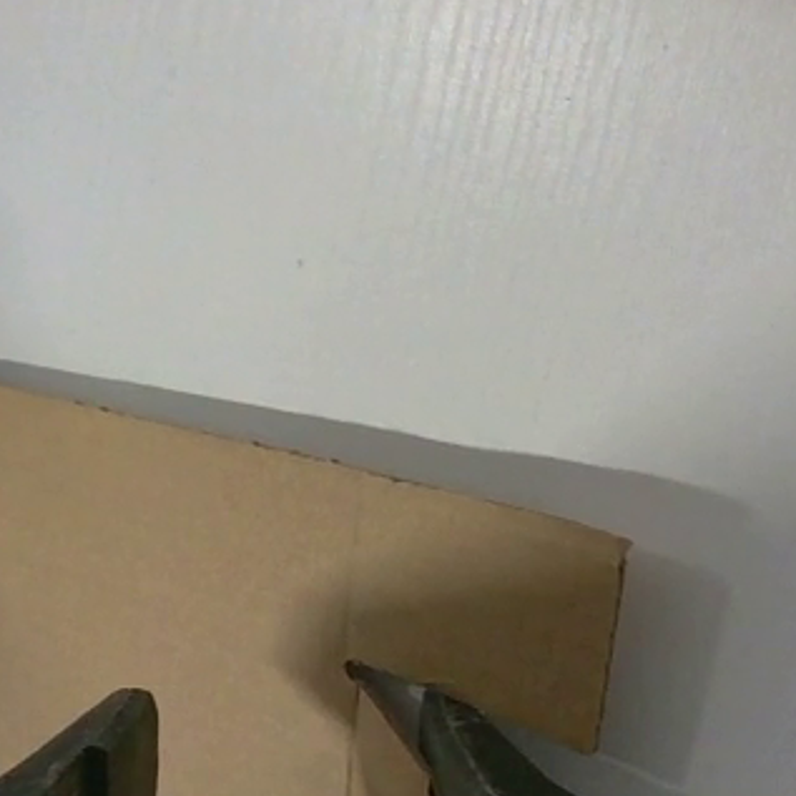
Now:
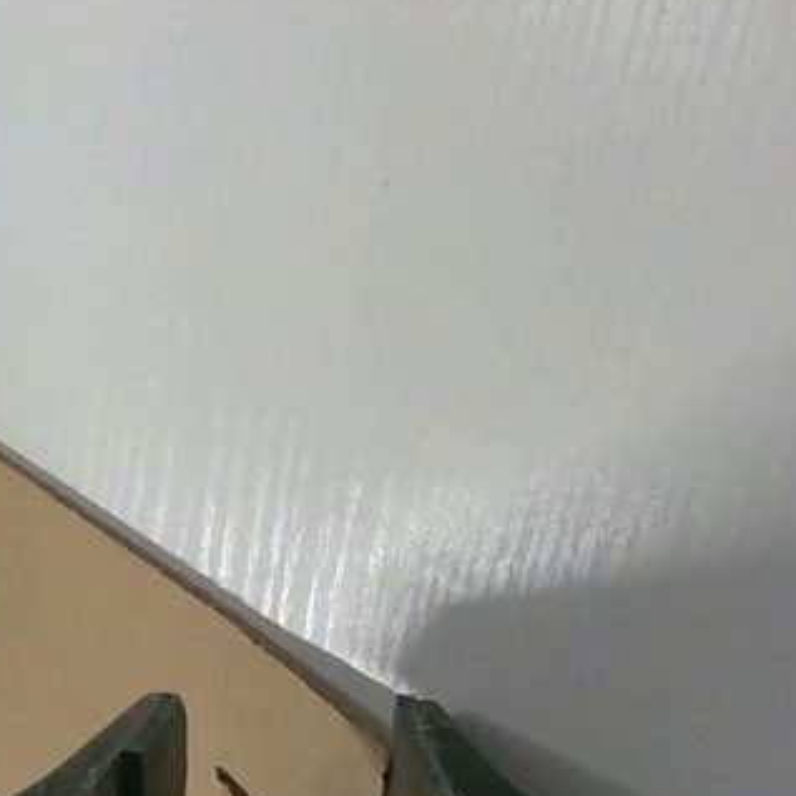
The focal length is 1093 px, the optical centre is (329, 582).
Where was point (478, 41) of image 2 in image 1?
[379, 142]
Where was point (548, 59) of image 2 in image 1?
[439, 158]
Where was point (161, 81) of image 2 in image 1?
[91, 168]
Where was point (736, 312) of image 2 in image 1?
[600, 368]
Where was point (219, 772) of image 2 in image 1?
out of view
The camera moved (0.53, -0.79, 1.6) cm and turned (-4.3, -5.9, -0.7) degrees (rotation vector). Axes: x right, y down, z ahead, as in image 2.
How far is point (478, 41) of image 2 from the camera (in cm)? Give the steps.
Same point in image 1: (379, 142)
Lens distortion: small
Without the rotation = (379, 142) rotated by (4.3, 5.9, 0.7) degrees = (503, 40)
Shift in x = 503 - 478 = 25 px
Pixels from centre = 503 - 329 = 174 px
Depth = (focal length * move right - pixels from centre * move ahead) / shift = (1093 * 0.53 - 174 * 1.6) / 25 = (579.29 - 278.4) / 25 = 300.89 / 25 = 12.0 cm
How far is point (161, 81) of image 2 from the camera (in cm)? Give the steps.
Same point in image 1: (91, 168)
Lens distortion: small
Without the rotation = (91, 168) rotated by (4.3, 5.9, 0.7) degrees = (207, 77)
Shift in x = 207 - 161 = 46 px
Pixels from centre = 207 - 329 = -122 px
Depth = (focal length * move right - pixels from centre * move ahead) / shift = (1093 * 0.53 - (-122) * 1.6) / 46 = (579.29 - (-195.2)) / 46 = 774.49 / 46 = 16.8 cm
